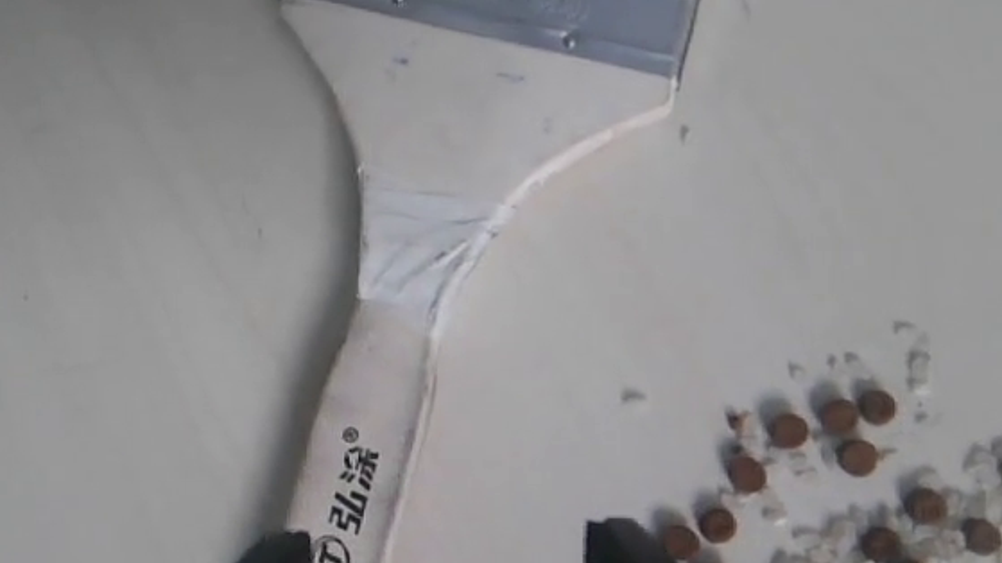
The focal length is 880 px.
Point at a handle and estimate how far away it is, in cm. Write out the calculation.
Pixel: (362, 434)
Edge pixels: (290, 513), (388, 537)
Apparent size = √((388 - 290)² + (537 - 513)²) = 101 px
Physical size ≈ 2.2 cm
Depth = focal length × physical size / apparent size = 880 × 2.2 / 101 = 19.2 cm
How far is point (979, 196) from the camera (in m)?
0.198
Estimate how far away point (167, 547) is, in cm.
20.8
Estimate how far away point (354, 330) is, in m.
0.198
